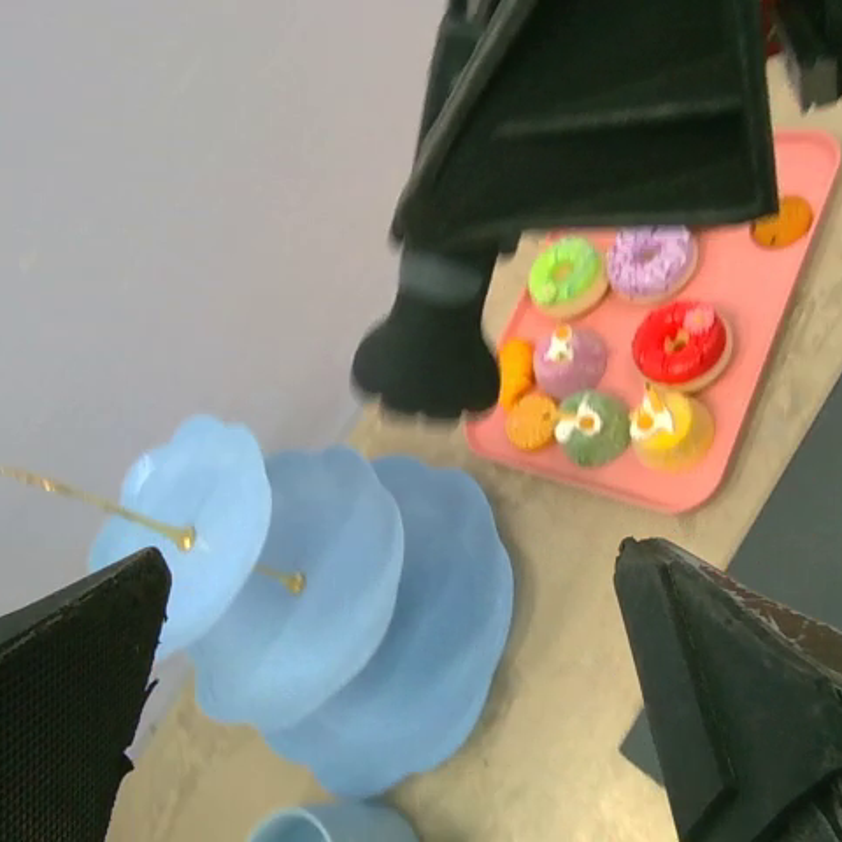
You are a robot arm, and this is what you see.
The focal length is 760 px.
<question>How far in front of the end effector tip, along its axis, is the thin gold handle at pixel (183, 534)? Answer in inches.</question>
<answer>Approx. 7.0 in.</answer>
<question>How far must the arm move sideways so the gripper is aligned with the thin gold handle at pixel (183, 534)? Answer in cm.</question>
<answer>It comes to 14.9 cm to the left.</answer>
